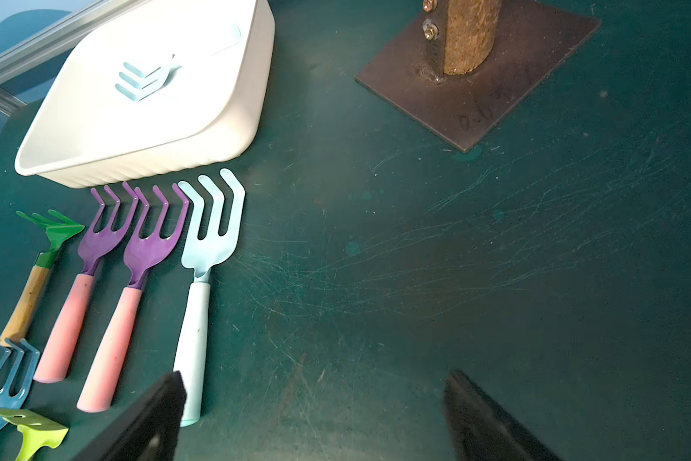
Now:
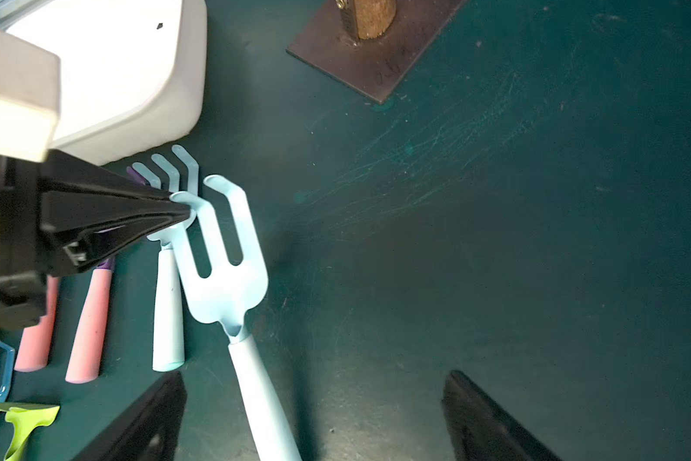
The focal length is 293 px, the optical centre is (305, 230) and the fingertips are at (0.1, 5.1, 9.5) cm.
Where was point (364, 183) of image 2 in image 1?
[435, 246]
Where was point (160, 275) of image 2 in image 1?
[188, 309]
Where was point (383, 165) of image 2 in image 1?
[462, 229]
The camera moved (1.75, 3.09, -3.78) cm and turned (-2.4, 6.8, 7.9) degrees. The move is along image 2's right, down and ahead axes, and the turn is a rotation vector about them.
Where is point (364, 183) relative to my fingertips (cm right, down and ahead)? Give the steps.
Match in image 1: (435, 246)
Lens distortion: small, but non-square pixels can throw off triangulation
Estimated depth: about 27.1 cm
Right of the camera: about 5.5 cm
Down from the camera: about -4.1 cm
From the fingertips = (right, down, depth) - fingertips = (5.5, -4.1, 27.1) - (0.1, 5.1, 9.5) = (5.4, -9.2, 17.6) cm
If I closed now, would that point be between the fingertips? no
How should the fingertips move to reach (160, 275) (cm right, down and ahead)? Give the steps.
Match in image 1: (188, 309)
Lens distortion: small
Without the rotation = (188, 309) rotated by (2.4, -6.8, -7.9) degrees = (159, 318)
Shift in y = 318 - 275 = 43 px
Pixels from centre = 318 - 230 = 88 px
Depth = (focal length * move down - pixels from centre * move ahead) / shift = (293 * 3.09 - 88 * (-3.78)) / 43 = (905.37 - (-332.64)) / 43 = 1238.01 / 43 = 28.8 cm
Right of the camera: about -14.3 cm
Down from the camera: about 4.1 cm
From the fingertips = (right, down, depth) - fingertips = (-14.3, 4.1, 28.8) - (0.1, 5.1, 9.5) = (-14.4, -1.0, 19.3) cm
If I closed now, would that point be between the fingertips? no
